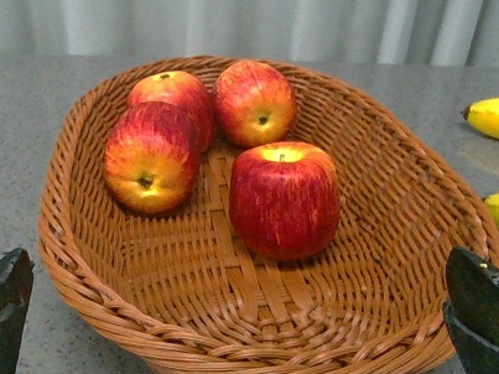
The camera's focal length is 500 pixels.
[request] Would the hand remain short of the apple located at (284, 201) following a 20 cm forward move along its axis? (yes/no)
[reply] No
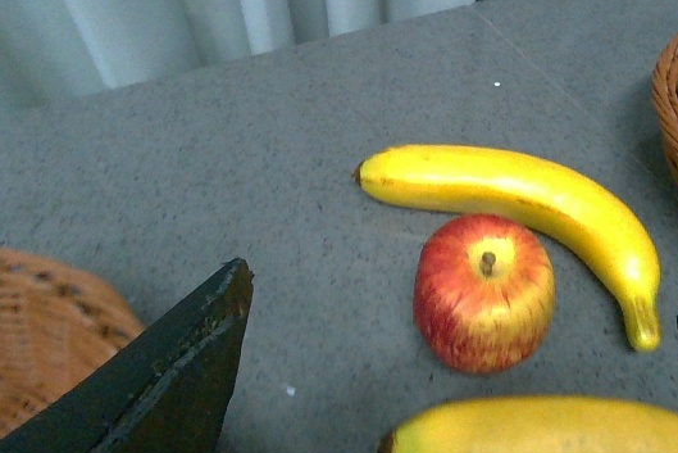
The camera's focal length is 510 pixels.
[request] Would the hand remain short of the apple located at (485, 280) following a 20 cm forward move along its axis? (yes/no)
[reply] No
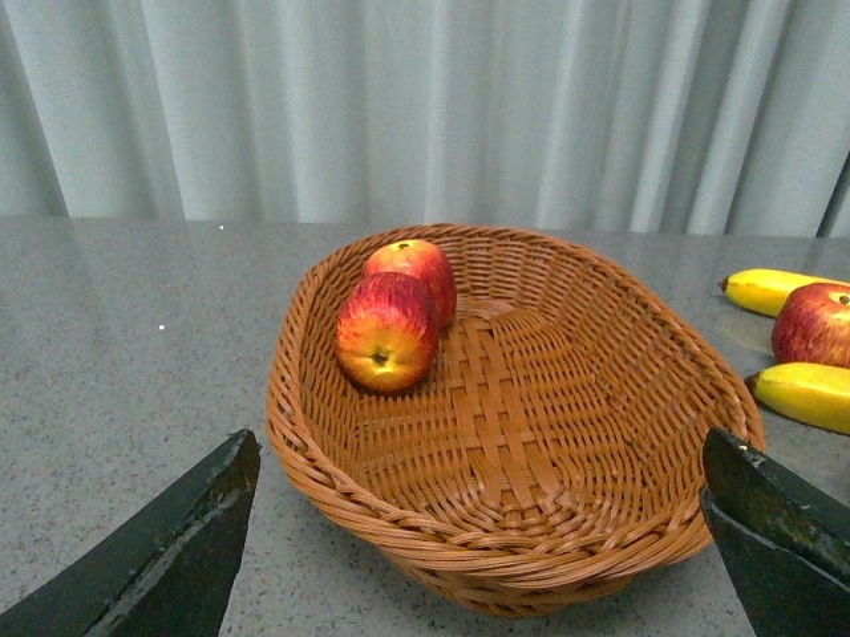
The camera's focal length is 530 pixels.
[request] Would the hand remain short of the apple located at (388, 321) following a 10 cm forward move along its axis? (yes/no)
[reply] Yes
